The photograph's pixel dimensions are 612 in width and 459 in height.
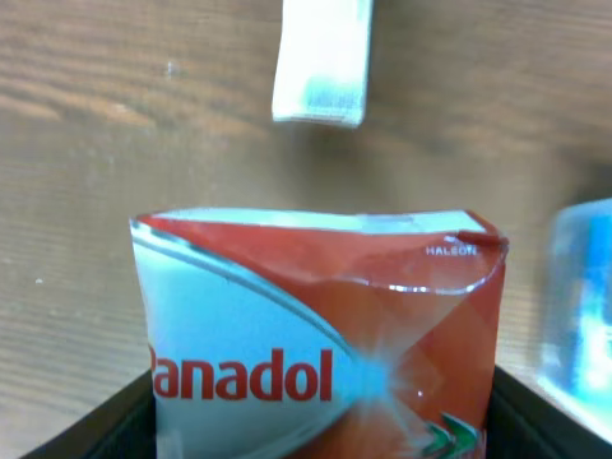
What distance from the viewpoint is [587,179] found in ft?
0.79

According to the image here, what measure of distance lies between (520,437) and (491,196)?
199 mm

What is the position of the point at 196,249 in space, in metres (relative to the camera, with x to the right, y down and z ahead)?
(-0.017, 0.003, 0.067)

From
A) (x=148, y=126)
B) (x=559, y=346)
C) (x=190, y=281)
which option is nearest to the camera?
(x=190, y=281)

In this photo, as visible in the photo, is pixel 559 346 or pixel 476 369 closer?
pixel 476 369

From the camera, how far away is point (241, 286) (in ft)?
0.22

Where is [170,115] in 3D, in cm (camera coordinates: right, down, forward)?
(-8.2, -6.9, 25.1)

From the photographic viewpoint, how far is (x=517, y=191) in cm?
24.1

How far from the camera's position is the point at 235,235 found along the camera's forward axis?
0.07 metres

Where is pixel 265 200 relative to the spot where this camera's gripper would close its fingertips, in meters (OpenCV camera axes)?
(-0.025, -0.051, 0.152)

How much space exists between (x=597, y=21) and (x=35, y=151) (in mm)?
348

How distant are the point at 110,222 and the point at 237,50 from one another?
0.13 metres

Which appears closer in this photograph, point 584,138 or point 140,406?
point 140,406

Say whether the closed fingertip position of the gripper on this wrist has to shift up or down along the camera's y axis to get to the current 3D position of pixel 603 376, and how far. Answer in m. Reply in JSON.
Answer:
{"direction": "down", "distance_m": 0.044}

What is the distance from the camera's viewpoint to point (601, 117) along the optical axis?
0.24 m

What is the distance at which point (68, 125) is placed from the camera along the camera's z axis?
0.833 feet

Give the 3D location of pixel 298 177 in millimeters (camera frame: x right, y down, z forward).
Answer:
(-4, -31, 247)

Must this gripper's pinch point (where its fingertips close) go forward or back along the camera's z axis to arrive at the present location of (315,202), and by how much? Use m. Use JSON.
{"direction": "forward", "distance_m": 0.151}

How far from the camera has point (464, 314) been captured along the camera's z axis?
0.225 ft

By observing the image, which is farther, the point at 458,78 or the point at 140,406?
the point at 458,78

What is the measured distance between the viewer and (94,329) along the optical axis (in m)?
0.25

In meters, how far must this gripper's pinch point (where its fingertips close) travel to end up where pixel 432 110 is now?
0.20

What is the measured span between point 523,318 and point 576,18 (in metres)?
0.18

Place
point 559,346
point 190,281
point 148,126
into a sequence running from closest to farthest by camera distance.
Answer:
point 190,281 < point 559,346 < point 148,126

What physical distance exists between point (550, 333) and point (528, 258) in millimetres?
44

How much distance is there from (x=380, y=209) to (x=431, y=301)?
181 mm

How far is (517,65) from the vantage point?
0.795 ft
